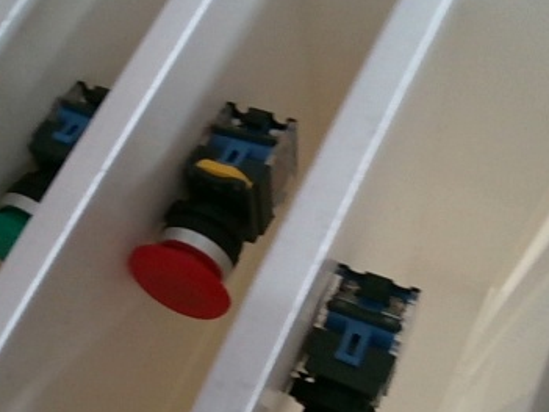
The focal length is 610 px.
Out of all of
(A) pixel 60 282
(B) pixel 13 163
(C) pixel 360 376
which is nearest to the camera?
(A) pixel 60 282

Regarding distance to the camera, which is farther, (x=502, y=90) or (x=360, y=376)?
(x=502, y=90)

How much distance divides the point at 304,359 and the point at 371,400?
0.024 meters

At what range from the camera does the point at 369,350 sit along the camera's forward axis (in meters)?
0.188

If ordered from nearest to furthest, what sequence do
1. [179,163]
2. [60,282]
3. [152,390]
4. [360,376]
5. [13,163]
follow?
[60,282], [360,376], [179,163], [13,163], [152,390]

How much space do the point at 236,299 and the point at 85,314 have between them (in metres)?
0.068

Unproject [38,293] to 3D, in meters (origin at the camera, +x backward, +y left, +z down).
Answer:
(-0.150, 0.061, 0.023)

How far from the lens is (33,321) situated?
15.2cm

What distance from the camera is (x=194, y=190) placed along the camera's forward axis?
8.25 inches

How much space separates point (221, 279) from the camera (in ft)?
0.656

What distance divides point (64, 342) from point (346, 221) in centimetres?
9.3

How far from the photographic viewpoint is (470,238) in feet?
1.198

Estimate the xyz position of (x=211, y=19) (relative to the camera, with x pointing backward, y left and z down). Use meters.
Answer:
(-0.190, 0.020, -0.057)

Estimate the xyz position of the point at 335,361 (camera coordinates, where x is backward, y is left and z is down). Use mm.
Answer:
(-187, -19, 48)

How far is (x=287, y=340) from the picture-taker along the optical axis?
0.131 metres

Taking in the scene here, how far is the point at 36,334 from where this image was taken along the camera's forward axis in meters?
0.156

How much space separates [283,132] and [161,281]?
0.229ft

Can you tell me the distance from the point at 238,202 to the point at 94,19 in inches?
4.01

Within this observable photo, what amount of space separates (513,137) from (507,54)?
0.162 feet

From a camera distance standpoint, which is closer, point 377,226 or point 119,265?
point 119,265

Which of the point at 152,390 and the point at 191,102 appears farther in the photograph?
the point at 152,390

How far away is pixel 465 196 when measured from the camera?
0.332 metres

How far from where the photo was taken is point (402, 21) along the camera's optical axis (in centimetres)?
15.9
